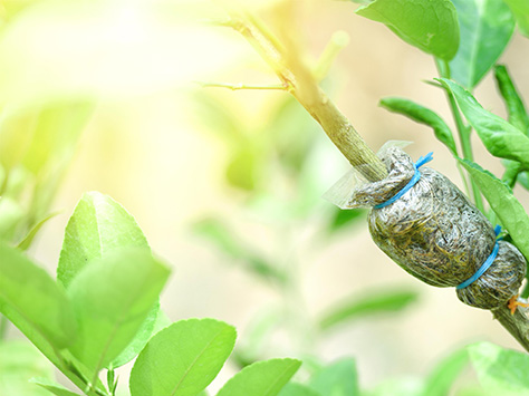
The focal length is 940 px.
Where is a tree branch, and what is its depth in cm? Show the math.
Position in the image: (310, 97)
Opposite edges: (241, 17), (382, 177)
Size in the image = √((382 − 241)² + (177 − 17)²) = 213 px
Real size ≈ 9.8 cm
Distance = focal length × real size ÷ size in the image = 940 × 9.8 ÷ 213 = 43.2 cm
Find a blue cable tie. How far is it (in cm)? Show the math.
Position in the image: (410, 183)
Opposite edges: (381, 208), (432, 153)
Size in the image = √((432 − 381)² + (208 − 153)²) = 75 px
Real size ≈ 3.9 cm
Distance = focal length × real size ÷ size in the image = 940 × 3.9 ÷ 75 = 48.9 cm
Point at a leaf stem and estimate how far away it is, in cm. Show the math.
Position in the image: (461, 131)
Opposite edges: (440, 59), (482, 211)
Size in the image = √((482 − 440)² + (211 − 59)²) = 158 px
Real size ≈ 8.6 cm
Distance = focal length × real size ÷ size in the image = 940 × 8.6 ÷ 158 = 51.2 cm
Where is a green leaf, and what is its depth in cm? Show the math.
Position in the image: (97, 243)
Opposite edges: (84, 194), (135, 355)
Size in the image = √((135 − 84)² + (355 − 194)²) = 169 px
Real size ≈ 8.1 cm
Distance = focal length × real size ÷ size in the image = 940 × 8.1 ÷ 169 = 45.1 cm
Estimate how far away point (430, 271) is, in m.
0.47
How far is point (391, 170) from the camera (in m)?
0.47
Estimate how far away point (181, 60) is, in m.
0.53
